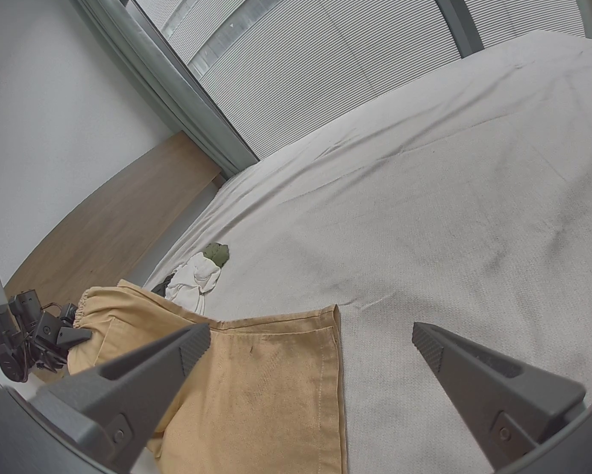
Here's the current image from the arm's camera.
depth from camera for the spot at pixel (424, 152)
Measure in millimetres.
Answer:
About 345 mm.
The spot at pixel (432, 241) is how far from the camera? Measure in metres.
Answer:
Estimated at 0.226 m.
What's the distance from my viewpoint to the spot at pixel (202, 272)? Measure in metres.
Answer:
Its depth is about 0.516 m.
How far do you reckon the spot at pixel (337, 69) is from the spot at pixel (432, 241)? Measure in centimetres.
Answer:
That's roughly 106.7 cm.
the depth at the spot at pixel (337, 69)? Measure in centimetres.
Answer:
89.8 cm from the camera.
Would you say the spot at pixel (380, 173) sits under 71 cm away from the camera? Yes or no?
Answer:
yes
